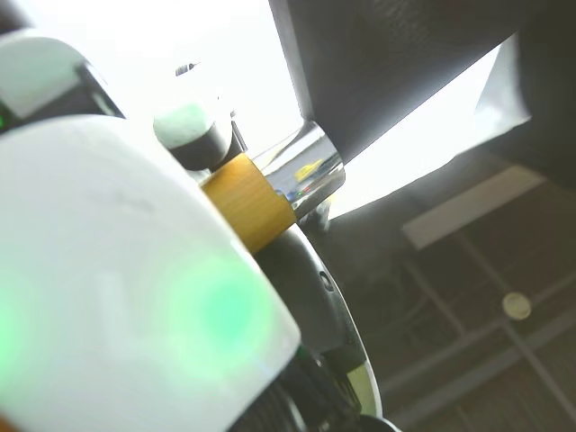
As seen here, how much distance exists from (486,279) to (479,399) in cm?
73.2

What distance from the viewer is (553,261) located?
6.111 ft

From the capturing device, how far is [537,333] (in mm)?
1770

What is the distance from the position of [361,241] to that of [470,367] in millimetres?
1043

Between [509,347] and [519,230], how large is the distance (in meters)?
0.761

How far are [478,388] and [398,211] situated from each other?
121.4 cm

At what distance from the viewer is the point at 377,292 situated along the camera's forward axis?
2.036 m

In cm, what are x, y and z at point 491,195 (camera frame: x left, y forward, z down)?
(-131.1, 199.0, -31.7)

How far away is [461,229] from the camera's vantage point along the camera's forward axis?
6.594ft

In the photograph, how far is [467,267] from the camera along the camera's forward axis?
1.954 metres

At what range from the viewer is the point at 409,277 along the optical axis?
2018 mm

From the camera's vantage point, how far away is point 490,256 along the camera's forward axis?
1939mm

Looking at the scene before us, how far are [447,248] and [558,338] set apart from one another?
81.8 centimetres

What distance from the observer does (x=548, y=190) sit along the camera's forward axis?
1956mm

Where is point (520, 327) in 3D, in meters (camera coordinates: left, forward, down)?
(-1.376, 1.802, 0.528)

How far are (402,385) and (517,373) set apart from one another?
676 mm

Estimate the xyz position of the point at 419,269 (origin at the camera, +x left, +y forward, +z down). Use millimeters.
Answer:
(-816, 2016, 185)

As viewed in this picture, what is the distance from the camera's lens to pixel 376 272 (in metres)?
2.059
